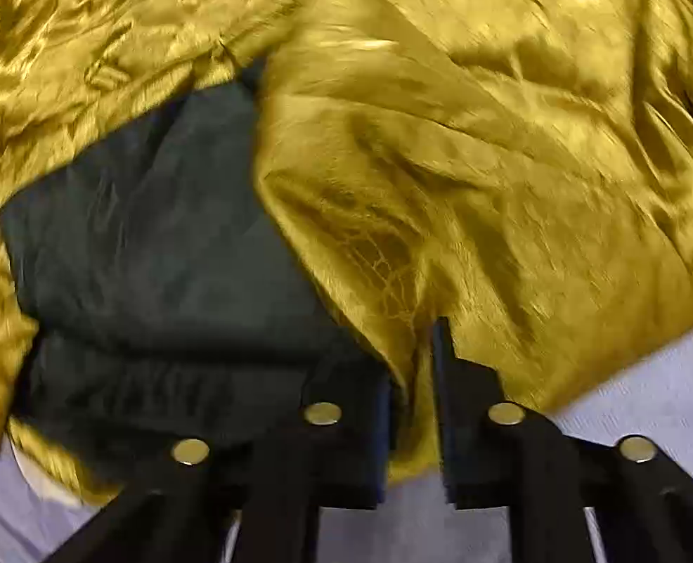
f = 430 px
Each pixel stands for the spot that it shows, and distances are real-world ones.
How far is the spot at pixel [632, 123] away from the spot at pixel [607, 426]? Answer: 0.142 meters
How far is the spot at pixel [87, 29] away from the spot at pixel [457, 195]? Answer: 0.229 meters
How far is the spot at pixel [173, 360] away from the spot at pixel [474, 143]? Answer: 0.147 meters
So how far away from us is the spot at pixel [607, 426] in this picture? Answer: 0.154 meters
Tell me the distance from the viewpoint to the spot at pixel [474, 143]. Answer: 0.140 meters
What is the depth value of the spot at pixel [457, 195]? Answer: 0.139 meters
